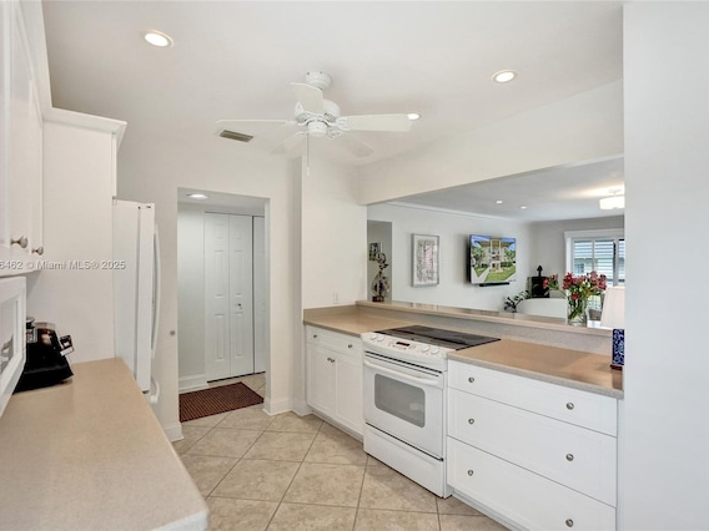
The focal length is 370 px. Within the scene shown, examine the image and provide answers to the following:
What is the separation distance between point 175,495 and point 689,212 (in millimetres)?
1857

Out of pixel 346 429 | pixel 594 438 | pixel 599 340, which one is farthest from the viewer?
pixel 346 429

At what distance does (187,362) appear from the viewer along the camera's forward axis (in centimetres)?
440

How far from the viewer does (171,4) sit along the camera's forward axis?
1.53 m

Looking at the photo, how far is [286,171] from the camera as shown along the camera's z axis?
370cm

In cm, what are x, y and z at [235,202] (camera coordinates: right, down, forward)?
(-129, -69, 411)

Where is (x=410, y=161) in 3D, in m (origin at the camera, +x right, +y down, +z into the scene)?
(0.50, -0.93, 3.33)

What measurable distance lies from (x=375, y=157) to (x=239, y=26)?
6.76 ft

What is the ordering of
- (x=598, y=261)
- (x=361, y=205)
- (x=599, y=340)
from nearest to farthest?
(x=599, y=340) < (x=361, y=205) < (x=598, y=261)

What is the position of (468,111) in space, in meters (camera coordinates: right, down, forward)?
(0.76, -1.03, 2.48)

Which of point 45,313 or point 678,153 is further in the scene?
point 45,313

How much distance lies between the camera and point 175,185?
3134mm

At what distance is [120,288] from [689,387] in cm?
265

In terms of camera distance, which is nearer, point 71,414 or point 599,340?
point 71,414

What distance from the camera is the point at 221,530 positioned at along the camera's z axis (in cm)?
204

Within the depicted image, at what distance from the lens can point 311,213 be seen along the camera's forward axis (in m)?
3.61

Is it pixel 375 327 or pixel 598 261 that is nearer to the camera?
pixel 375 327

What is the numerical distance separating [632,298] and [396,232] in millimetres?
4128

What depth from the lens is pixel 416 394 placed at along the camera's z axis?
7.98 feet

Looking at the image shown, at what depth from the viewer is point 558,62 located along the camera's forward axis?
188 centimetres

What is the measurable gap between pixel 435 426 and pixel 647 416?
1151 mm

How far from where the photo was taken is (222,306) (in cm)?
469

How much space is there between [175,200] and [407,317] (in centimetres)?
225
